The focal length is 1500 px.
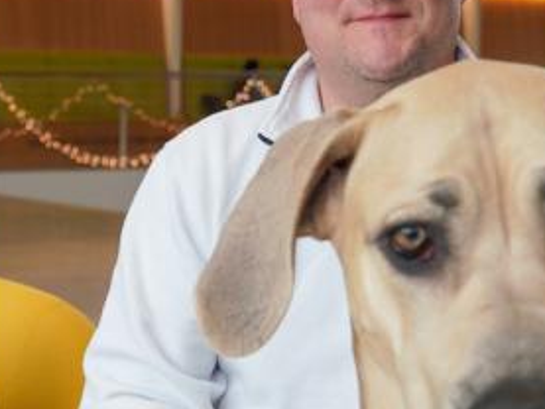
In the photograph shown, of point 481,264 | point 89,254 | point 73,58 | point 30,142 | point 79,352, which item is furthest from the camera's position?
point 73,58

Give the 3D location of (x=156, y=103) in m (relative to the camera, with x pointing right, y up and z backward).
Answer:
(-1.19, 1.03, -15.42)

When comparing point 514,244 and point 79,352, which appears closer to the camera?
point 514,244

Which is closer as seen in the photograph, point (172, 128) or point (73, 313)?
point (73, 313)

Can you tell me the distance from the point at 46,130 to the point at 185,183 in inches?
502

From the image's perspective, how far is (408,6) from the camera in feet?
6.85

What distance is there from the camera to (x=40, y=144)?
14.5 metres

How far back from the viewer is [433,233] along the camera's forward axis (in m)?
1.27

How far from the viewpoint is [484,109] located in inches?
51.2

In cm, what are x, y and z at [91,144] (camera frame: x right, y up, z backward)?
(-178, 59, -1479)

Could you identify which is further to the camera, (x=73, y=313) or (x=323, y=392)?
(x=73, y=313)

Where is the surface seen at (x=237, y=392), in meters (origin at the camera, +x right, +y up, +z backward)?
(-0.05, -0.25, -2.01)

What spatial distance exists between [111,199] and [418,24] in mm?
12524

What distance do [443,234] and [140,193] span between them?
3.03 ft

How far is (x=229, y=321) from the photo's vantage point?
138 centimetres

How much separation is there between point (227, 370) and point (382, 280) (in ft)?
2.47

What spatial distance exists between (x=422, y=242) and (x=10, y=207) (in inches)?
429

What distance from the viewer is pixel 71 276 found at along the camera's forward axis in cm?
789

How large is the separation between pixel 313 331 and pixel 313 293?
49mm

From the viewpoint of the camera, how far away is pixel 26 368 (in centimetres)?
264

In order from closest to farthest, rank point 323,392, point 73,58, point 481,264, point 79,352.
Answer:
point 481,264
point 323,392
point 79,352
point 73,58

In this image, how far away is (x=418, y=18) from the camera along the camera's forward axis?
2084mm

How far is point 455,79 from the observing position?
1337 millimetres
